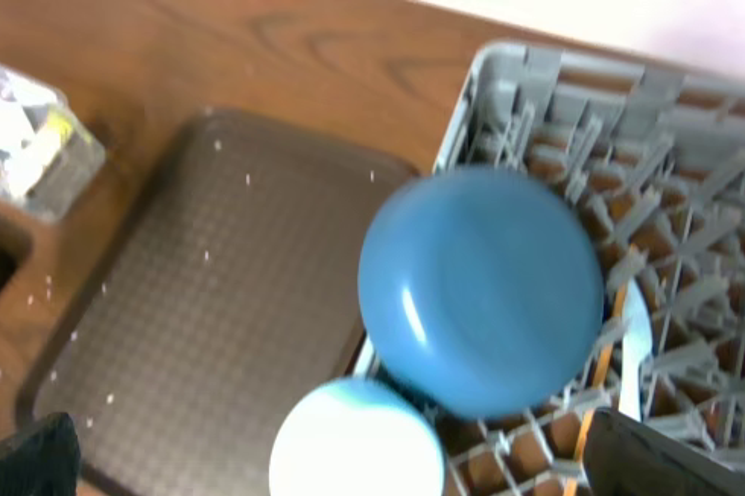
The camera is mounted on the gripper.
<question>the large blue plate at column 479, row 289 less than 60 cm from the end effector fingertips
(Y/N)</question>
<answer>Y</answer>
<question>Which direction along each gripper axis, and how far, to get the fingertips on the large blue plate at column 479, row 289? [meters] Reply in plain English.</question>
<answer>The hand-frame displacement from the fingertips to the large blue plate at column 479, row 289 is 0.099 m to the right, 0.083 m down and 0.237 m forward.</answer>
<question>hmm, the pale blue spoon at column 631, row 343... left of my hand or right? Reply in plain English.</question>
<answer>In this image, the pale blue spoon at column 631, row 343 sits on the gripper's right.</answer>
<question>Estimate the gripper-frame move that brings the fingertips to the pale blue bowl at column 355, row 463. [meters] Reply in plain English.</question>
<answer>In the tool frame, the offset from the fingertips to the pale blue bowl at column 355, row 463 is 0.012 m to the right, 0.162 m down and 0.155 m forward.</answer>
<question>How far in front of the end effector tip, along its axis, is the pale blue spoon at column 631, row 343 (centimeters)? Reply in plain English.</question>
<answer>The approach-axis offset between the TCP and the pale blue spoon at column 631, row 343 is 26.9 cm.</answer>
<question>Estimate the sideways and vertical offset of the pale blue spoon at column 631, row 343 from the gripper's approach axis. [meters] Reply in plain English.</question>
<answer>The sideways and vertical offset from the gripper's axis to the pale blue spoon at column 631, row 343 is 0.240 m to the right and 0.148 m down.</answer>
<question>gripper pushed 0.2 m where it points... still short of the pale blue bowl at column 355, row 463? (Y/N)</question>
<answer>N</answer>
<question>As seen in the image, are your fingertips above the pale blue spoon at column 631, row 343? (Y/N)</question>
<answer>N.</answer>
